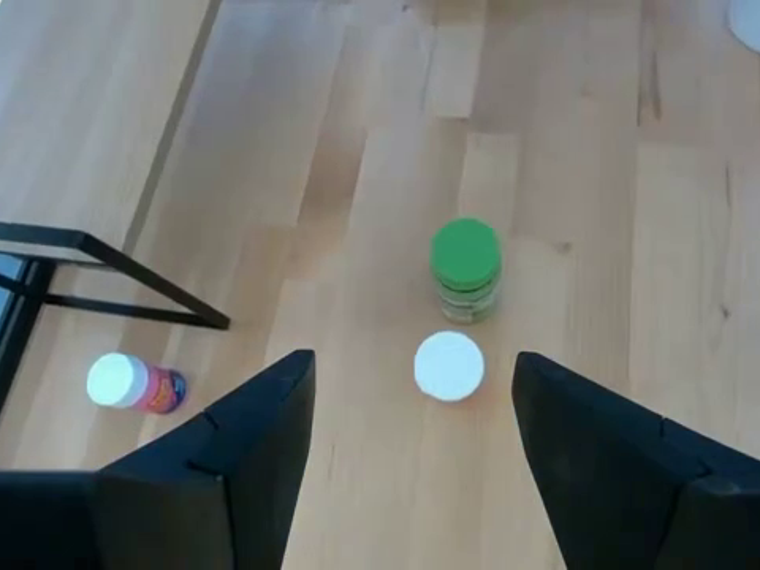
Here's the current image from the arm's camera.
How far ahead of your fingertips is the green bottle at column 464, row 269, counting only the way the gripper faces? Roughly is fine. 9 inches
How far does the hand need to go straight ahead to be even with the white cap at column 448, row 364? Roughly is fine. 8 inches
What's the spacing between the jaw tips and the pink bottle at column 132, row 380? Roughly is fine. 12 inches
Could you tell me how far to the left or right the green bottle at column 464, row 269 is from the fingers? Roughly is fine. right: 2 inches
With respect to the gripper, is the white cap at column 448, row 364 located on the left or on the right? right
